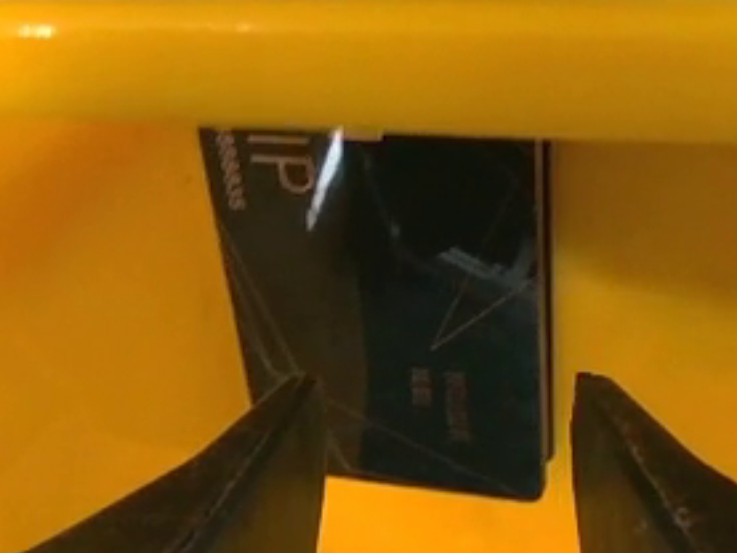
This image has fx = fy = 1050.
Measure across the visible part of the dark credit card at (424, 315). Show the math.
True size ≈ 5.0 cm
Edges: (235, 315), (544, 315)
Size in the image = 544 - 235 = 309 px
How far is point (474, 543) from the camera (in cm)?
20.3
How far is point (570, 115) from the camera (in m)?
0.073
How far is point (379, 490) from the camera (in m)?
0.201
